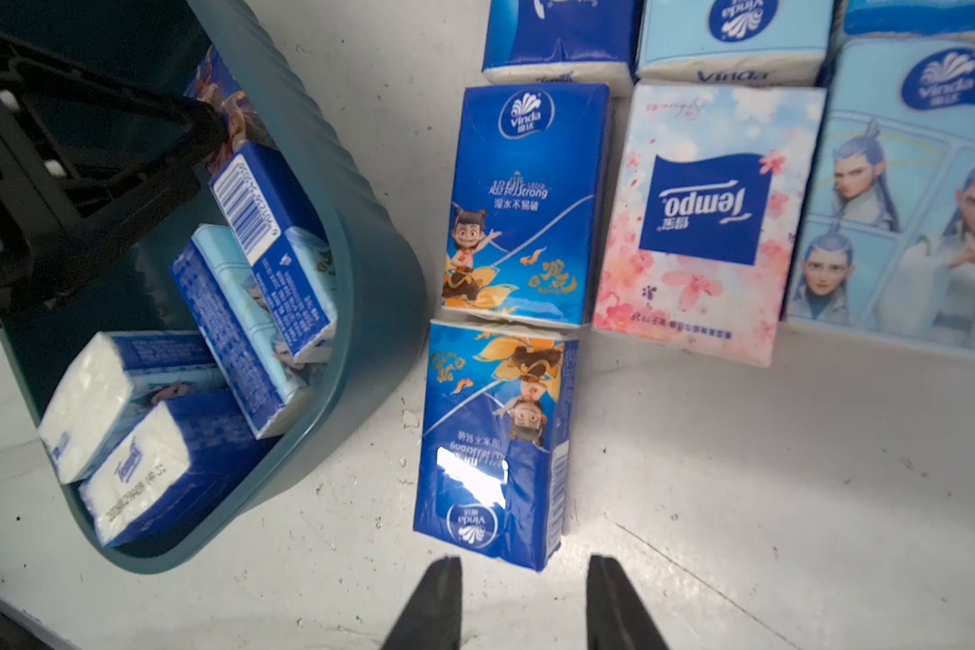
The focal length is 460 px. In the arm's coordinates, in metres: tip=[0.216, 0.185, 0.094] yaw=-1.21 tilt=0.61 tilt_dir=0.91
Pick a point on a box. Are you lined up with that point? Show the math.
Box: at (502, 372)
Going straight down, the gripper lands at: (599, 478)
Gap right in the picture ~ -0.025 m
Gap up in the picture ~ 0.037 m
Picture right, in the arm's axes = (cos(yaw), sin(yaw)) = (cos(-1.21), sin(-1.21)) = (0.353, -0.936)
Picture up, in the arm's axes = (-sin(yaw), cos(yaw)) = (0.936, 0.353)
Move = gap right * picture right + gap up * picture up = -0.025 * (0.353, -0.936) + 0.037 * (0.936, 0.353) = (0.026, 0.036) m
Target = tip + move = (0.216, 0.185) + (0.026, 0.036) = (0.242, 0.221) m
Length of the move = sqrt(0.026**2 + 0.036**2) = 0.044 m
Lined up (within 0.02 m)? 0.044 >= 0.02, so no
